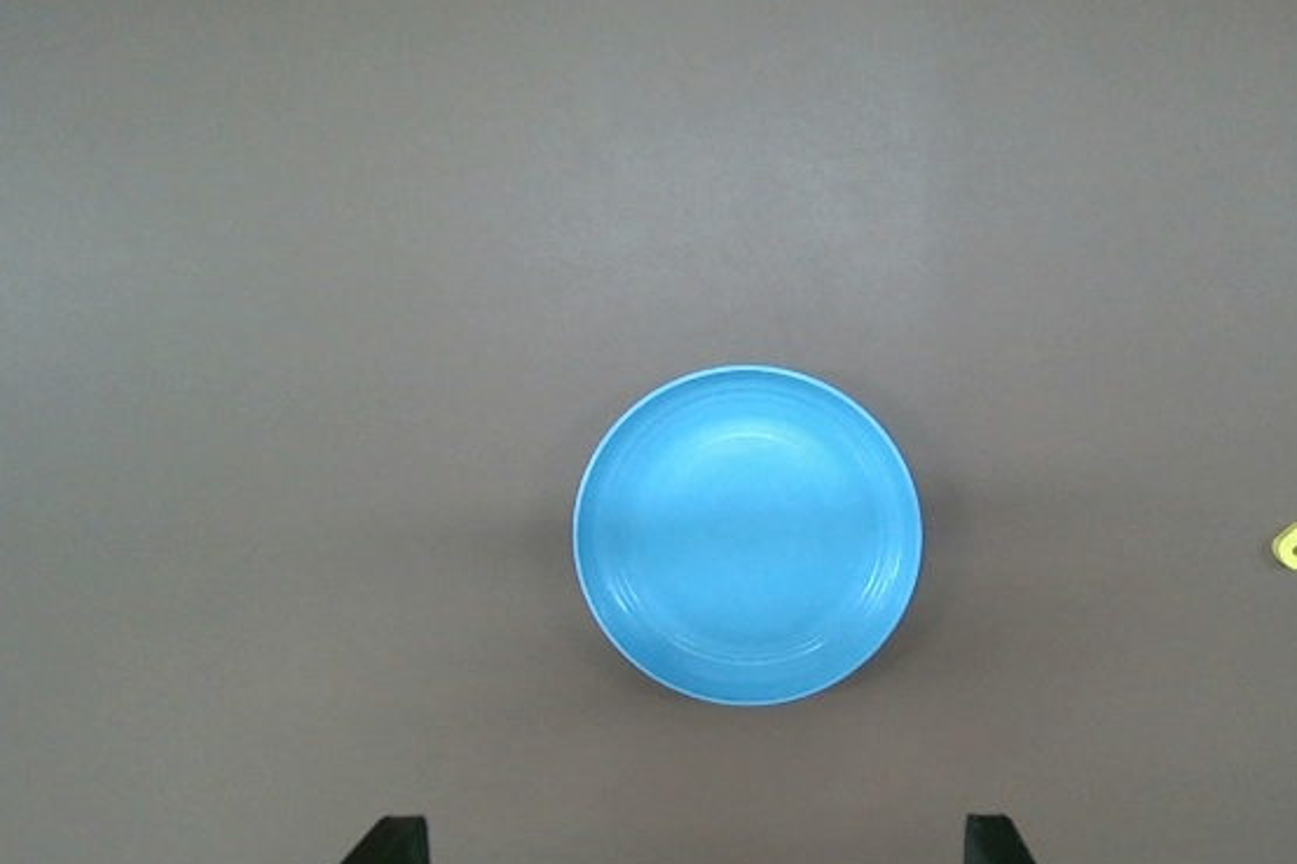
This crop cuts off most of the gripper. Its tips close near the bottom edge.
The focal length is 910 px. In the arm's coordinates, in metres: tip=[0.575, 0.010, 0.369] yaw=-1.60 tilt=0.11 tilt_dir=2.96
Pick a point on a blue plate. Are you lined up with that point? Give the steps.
Blue plate: pixel (745, 518)
Spot straight below the gripper: (749, 475)
Error right in the picture: about -0.003 m
Error up in the picture: about -0.025 m
Picture right, in the arm's axes = (cos(yaw), sin(yaw)) = (cos(-1.60), sin(-1.60)) = (-0.029, -1.000)
Picture up, in the arm's axes = (-sin(yaw), cos(yaw)) = (1.000, -0.029)
Move = error right * picture right + error up * picture up = -0.003 * (-0.029, -1.000) + (-0.025) * (1.000, -0.029) = (-0.025, 0.004) m
Target = tip + move = (0.575, 0.010) + (-0.025, 0.004) = (0.550, 0.014) m
Distance to move = sqrt((-0.025)^2 + 0.004^2) = 0.025 m
Lined up (within 0.02 m)? 0.025 >= 0.02, so no
